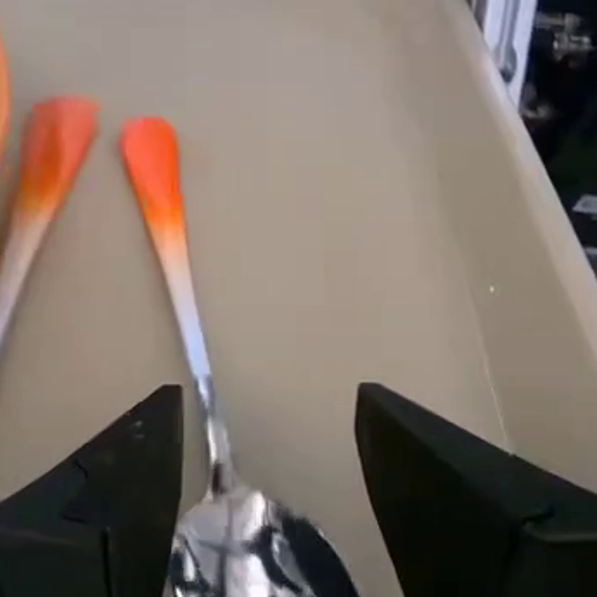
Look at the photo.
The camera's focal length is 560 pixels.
Relative to my fingers, the tray @ column 391, row 270 is on my right.
Viewed through the wrist-mounted camera, the tray @ column 391, row 270 is displaced vertically from the gripper's boresight by 0.016 metres up.
To reach the spoon @ column 61, row 127, the hand has to go left.
Ignoring sideways offset, the tray @ column 391, row 270 is ahead of the fingertips along the gripper's axis by 0.048 metres.
Along the camera's viewing axis, the spoon @ column 61, row 127 is 0.165 metres out.
